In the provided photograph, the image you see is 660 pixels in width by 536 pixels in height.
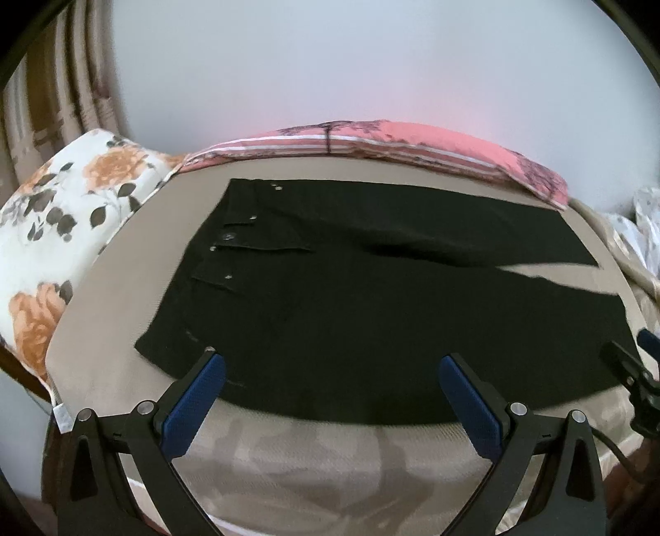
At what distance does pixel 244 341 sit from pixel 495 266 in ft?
1.113

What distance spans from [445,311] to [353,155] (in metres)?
0.404

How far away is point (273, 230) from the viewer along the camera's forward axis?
33.5cm

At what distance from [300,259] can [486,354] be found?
9.36 inches

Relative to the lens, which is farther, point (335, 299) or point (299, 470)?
point (335, 299)

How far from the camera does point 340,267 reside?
0.973ft

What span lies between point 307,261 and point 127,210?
0.436m

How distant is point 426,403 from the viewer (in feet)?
0.632

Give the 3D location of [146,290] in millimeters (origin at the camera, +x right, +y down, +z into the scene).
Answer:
(-252, 17, 279)

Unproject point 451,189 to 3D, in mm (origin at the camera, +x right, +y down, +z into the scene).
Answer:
(243, -179, 451)

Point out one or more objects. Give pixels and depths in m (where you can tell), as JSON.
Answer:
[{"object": "bed", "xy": [313, 466], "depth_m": 0.156}, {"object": "floral pillow", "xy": [54, 231]}]

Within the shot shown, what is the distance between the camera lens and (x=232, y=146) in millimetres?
513

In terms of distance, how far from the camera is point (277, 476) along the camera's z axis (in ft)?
0.488

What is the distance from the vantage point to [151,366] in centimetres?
20.9

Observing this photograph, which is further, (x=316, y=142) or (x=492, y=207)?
(x=316, y=142)

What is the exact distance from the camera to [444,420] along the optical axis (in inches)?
7.01

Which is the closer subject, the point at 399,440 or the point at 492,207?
the point at 399,440

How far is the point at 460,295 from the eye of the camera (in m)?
0.274
